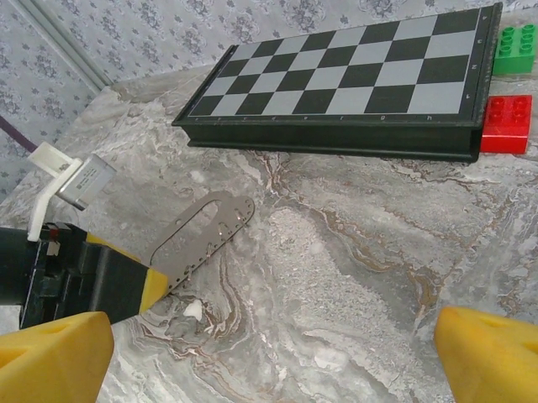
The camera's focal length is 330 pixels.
**Question:** Does the green block near (516, 44) lie within pixel columns 0 to width / 2?
**Answer:** No.

**Question:** Would the green block near (516, 44) mostly fit inside a crop of the image's right half?
**Answer:** Yes.

**Question:** Viewing this photo on a small screen that starts at the top and scrolls down, which of the green block near (516, 44) or the red block near (507, 122) comes into view first?
**Answer:** The green block.

**Question:** Looking through the wrist camera, on which side of the gripper would you find the red block near (507, 122): right or left?
**Answer:** Right.

**Question:** If pixel rows were numbered from the bottom of the photo upward, which of the red block near (507, 122) or the green block near (516, 44) would sit on a higher-numbered row?
**Answer:** The green block.

